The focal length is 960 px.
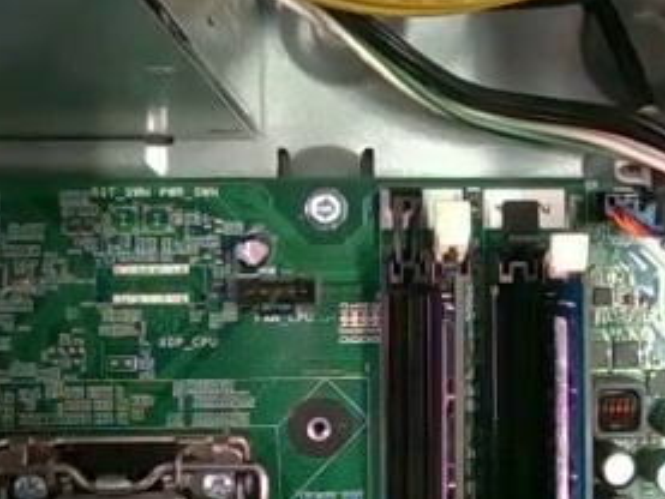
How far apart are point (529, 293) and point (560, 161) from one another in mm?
35

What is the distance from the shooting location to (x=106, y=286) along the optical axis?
191 millimetres

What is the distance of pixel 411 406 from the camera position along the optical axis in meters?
0.185

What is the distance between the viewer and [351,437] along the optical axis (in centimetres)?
19.0

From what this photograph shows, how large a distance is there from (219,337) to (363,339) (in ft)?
0.093

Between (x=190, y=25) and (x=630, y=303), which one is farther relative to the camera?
(x=630, y=303)

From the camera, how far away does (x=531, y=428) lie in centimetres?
17.6

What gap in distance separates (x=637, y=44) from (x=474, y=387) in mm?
82

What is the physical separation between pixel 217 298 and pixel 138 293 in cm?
1.6

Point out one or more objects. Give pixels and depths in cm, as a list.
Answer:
- motherboard [190, 301]: 19.1 cm

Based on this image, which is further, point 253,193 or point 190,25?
point 253,193

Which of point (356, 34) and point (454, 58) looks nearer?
point (356, 34)

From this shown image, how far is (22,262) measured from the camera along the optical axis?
0.191 meters

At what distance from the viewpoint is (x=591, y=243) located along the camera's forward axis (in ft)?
0.621

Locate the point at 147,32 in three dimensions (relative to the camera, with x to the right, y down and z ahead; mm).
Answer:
(-19, -23, 101)

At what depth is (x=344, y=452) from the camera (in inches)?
7.48

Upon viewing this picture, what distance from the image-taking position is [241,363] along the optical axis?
190 mm

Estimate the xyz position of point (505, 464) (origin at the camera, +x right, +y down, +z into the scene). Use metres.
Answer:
(0.033, 0.041, 0.179)
